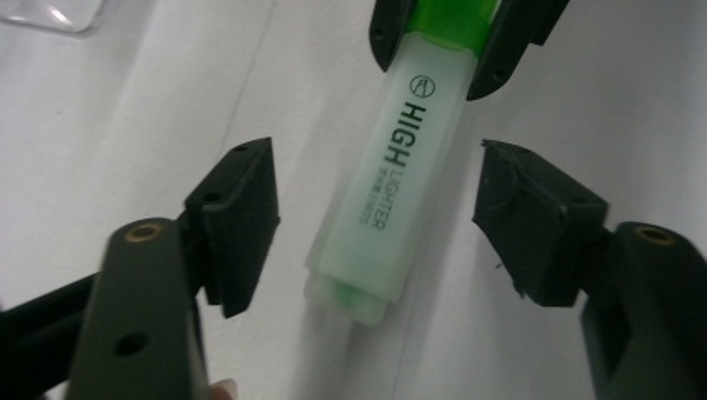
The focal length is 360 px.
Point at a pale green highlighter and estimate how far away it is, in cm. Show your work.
Location: (362, 254)
Endpoints: (368, 137), (443, 167)
Size in the image = √((443 - 368)² + (167 - 137)²) = 81 px
Physical size ≈ 2.1 cm
Depth = focal length × physical size / size in the image = 360 × 2.1 / 81 = 9.3 cm
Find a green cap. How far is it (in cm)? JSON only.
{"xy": [452, 20], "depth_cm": 10.5}
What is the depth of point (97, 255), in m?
0.147
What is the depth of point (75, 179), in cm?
15.5
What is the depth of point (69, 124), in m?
0.161
